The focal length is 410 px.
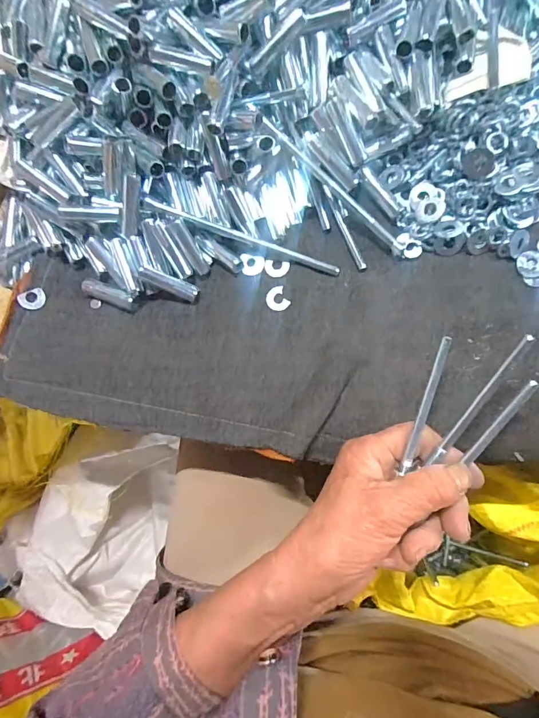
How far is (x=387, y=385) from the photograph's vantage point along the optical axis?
27.8 centimetres

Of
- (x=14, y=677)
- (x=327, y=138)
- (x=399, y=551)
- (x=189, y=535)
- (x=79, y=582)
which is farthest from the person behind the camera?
(x=79, y=582)

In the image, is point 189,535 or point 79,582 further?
point 79,582

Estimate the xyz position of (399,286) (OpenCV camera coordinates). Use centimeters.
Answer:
(9.2, -5.1, 28.7)

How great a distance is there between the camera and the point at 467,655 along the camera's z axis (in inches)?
11.56

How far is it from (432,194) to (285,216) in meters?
0.104

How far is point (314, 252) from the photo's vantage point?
297mm

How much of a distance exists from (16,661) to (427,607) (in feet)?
1.991

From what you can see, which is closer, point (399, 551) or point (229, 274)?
point (399, 551)

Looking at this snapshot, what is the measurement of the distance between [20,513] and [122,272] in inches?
28.54

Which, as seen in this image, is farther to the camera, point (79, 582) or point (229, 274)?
point (79, 582)

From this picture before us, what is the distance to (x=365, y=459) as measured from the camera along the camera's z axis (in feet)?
0.795

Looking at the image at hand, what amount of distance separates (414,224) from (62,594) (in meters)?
0.708

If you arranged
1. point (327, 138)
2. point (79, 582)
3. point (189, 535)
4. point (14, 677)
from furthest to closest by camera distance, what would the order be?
1. point (79, 582)
2. point (14, 677)
3. point (189, 535)
4. point (327, 138)

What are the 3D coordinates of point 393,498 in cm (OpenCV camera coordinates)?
(6.8, 7.7, 22.2)

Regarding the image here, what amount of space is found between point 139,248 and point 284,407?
0.519 ft

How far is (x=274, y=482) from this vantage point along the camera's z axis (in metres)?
0.357

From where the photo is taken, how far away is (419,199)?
285mm

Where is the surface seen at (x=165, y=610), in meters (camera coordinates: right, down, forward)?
(-0.071, 0.170, 0.275)

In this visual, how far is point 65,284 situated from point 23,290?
0.100 feet

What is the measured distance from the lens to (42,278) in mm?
318

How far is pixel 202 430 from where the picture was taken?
28.8 cm

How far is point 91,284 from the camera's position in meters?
0.315
